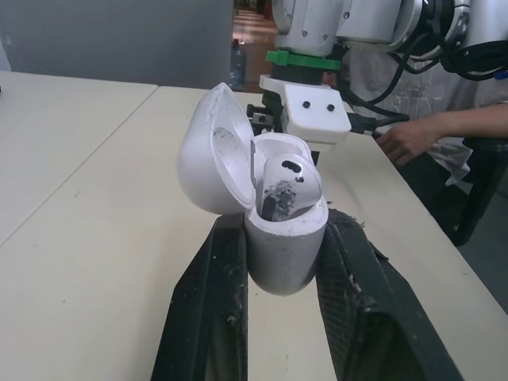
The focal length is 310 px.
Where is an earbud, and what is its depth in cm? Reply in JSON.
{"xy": [291, 178], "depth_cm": 7.3}
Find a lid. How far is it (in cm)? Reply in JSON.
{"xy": [216, 162], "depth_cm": 6.7}
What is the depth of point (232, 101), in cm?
9.4
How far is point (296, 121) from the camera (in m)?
0.217
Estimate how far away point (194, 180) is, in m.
0.071
